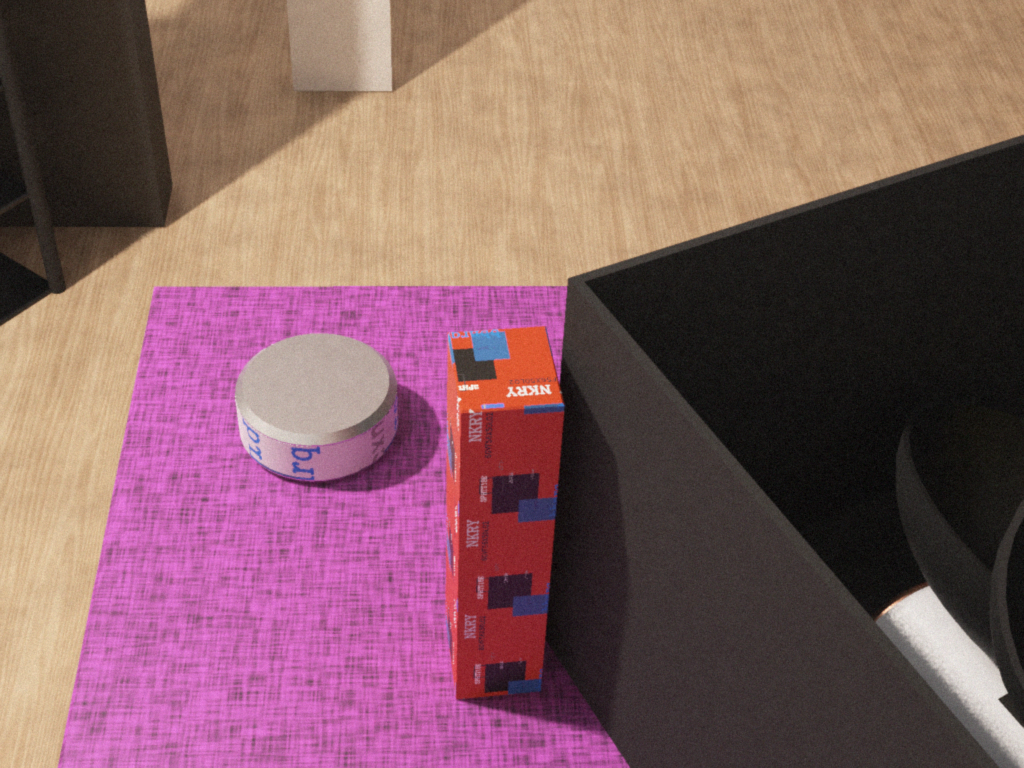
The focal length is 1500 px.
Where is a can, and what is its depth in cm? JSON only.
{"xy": [317, 407], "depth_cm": 77.5}
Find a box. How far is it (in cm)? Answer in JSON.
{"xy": [500, 506], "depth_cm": 60.0}
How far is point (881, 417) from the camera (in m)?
0.736
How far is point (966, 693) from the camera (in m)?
0.624
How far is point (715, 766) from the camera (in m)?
0.583
